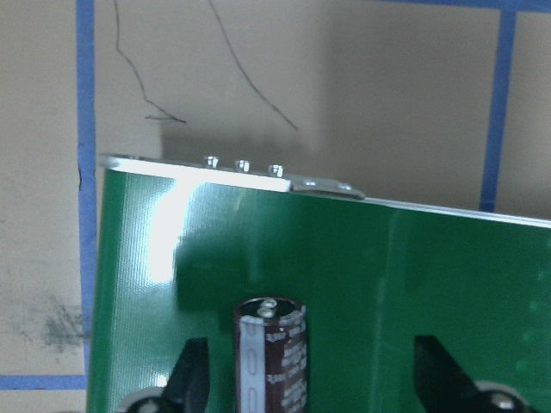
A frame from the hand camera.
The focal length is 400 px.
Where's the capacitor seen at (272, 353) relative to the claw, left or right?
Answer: left
